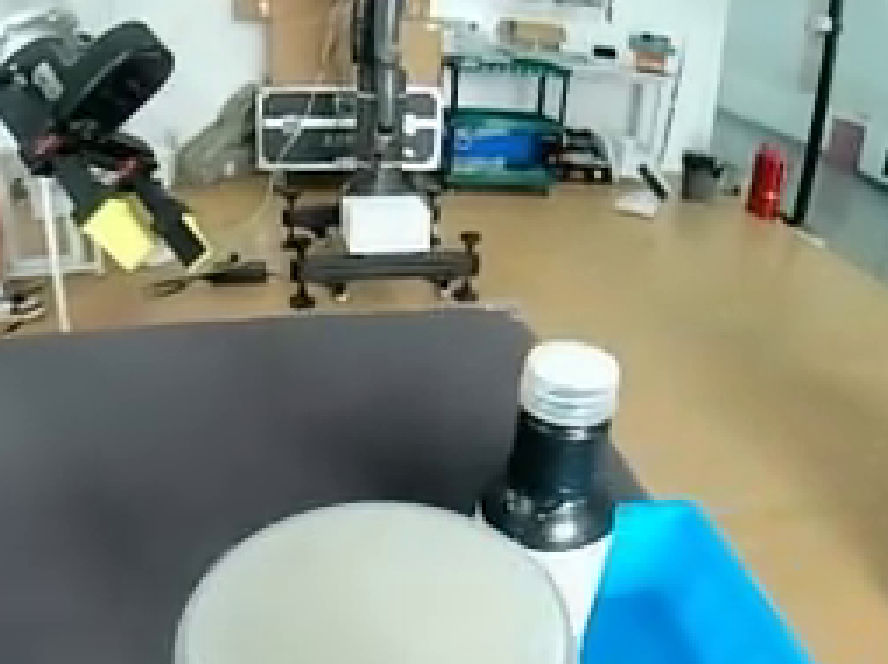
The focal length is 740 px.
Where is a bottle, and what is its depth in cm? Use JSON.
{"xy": [547, 501], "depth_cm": 31.1}
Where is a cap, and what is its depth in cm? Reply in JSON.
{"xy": [375, 651], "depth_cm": 7.0}
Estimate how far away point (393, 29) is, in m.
2.228
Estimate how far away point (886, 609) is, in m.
1.429
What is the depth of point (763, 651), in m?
0.352
